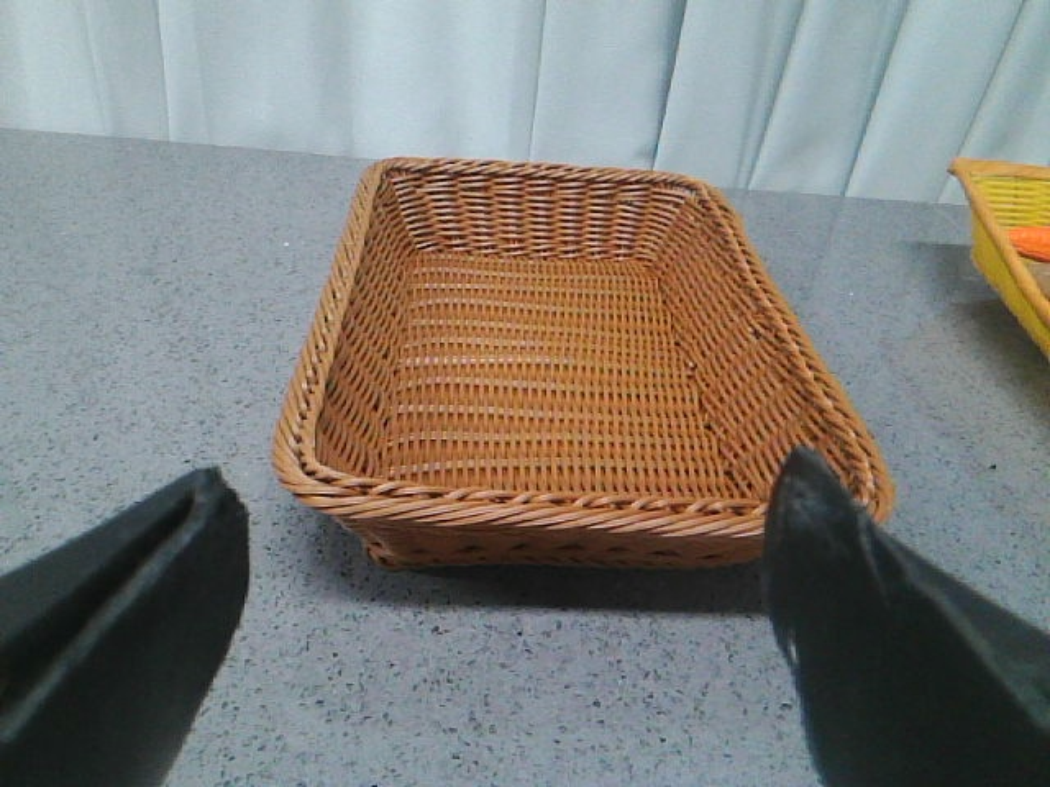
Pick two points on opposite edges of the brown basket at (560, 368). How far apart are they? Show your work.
True size ≈ 24.0 cm
Edges: (299, 363), (821, 363)
Size in pixels = 821 - 299 = 522 px
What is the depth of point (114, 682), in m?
0.073
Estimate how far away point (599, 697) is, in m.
0.301
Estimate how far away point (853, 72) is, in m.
0.713
